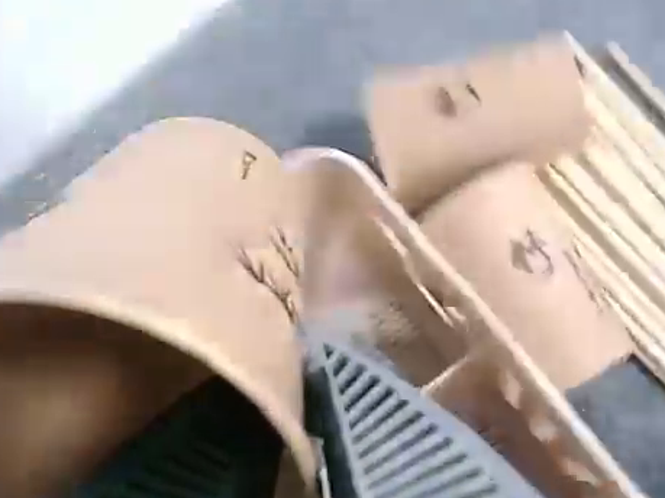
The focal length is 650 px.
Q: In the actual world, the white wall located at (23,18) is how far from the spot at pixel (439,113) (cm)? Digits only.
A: 23.2
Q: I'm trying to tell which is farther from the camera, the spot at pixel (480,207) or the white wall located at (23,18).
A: white wall located at (23,18)
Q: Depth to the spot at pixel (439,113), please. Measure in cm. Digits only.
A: 26.9
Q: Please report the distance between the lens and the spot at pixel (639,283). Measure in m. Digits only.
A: 0.299
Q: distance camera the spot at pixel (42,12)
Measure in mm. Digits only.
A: 352
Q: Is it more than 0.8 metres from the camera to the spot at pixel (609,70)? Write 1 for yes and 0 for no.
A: 0
